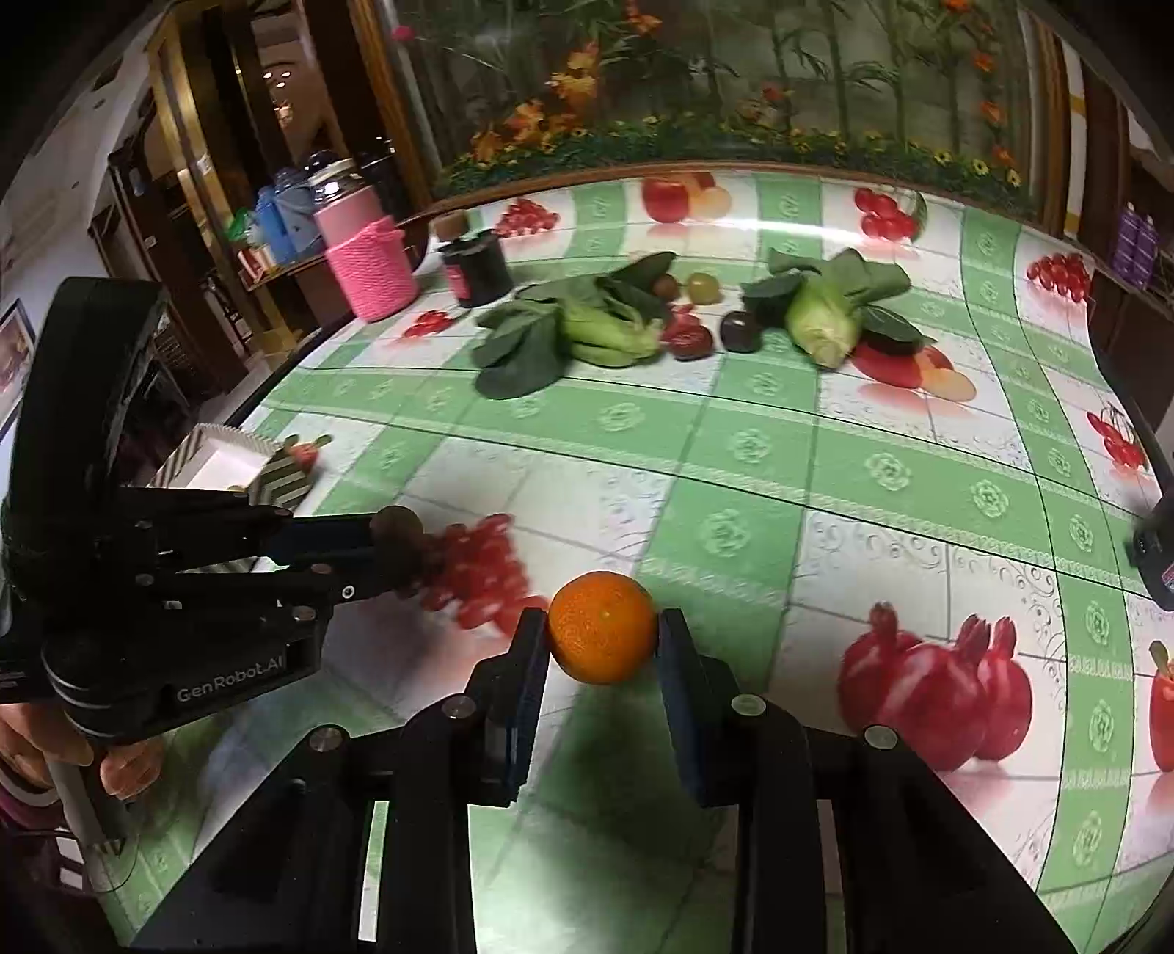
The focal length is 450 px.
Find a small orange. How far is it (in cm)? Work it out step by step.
Pixel: (601, 617)
Opposite edges: (602, 571), (602, 683)
Size in pixels = 683 - 571 = 112 px
Physical size ≈ 2.9 cm
Distance = focal length × physical size / size in pixels = 450 × 2.9 / 112 = 11.7 cm
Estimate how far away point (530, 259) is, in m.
0.431
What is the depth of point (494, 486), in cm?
21.3
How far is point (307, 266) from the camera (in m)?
1.177
